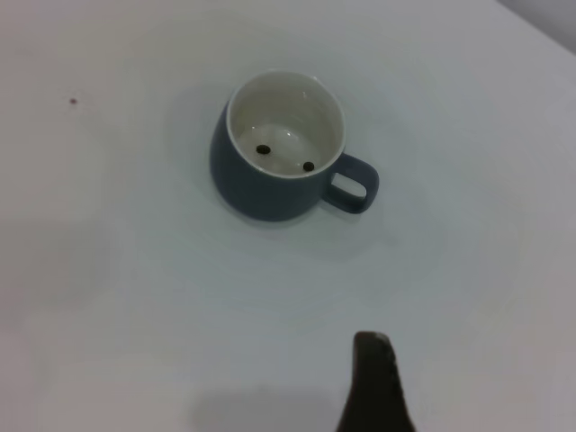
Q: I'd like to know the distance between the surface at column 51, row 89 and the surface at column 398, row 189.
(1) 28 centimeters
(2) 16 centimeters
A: 1
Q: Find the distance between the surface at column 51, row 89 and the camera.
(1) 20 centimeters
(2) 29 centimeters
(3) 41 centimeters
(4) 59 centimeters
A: 3
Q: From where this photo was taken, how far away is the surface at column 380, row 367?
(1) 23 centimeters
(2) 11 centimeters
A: 2
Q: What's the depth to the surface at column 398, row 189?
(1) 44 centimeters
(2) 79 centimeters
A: 1
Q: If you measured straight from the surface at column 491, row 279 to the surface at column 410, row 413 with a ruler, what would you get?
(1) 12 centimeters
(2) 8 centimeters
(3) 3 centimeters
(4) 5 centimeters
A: 1
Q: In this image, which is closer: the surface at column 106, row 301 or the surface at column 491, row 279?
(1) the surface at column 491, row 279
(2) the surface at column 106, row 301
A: 2
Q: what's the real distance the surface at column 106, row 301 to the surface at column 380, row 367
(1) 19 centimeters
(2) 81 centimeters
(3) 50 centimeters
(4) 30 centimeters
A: 4
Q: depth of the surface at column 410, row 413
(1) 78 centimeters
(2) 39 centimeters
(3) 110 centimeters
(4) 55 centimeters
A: 2
